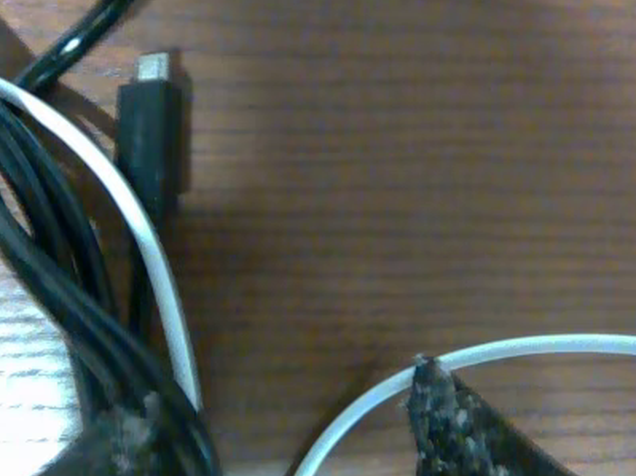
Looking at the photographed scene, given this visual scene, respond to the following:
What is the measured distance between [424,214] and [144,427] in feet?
0.221

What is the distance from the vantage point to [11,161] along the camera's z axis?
0.085 m

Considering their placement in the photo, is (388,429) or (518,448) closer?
(518,448)

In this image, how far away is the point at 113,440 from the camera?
0.067 m

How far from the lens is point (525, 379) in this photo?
0.374ft

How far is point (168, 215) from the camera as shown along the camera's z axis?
0.097 m

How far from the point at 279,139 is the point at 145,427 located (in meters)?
0.058

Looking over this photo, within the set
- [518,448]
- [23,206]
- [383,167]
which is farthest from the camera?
[383,167]

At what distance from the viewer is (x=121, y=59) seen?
3.74 inches

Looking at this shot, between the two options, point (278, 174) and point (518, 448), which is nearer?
point (518, 448)

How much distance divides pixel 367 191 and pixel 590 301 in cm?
5.6

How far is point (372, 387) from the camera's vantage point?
0.349 ft

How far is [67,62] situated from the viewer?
9.2cm

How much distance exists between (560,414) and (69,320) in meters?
0.102

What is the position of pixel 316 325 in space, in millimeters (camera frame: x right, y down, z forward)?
(-1, 17, 104)

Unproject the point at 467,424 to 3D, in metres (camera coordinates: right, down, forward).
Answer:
(0.020, 0.026, 0.073)

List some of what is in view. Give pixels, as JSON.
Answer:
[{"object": "thin white cord", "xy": [157, 260]}, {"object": "thin black cord", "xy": [16, 188]}]

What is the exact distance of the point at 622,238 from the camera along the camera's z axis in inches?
4.69
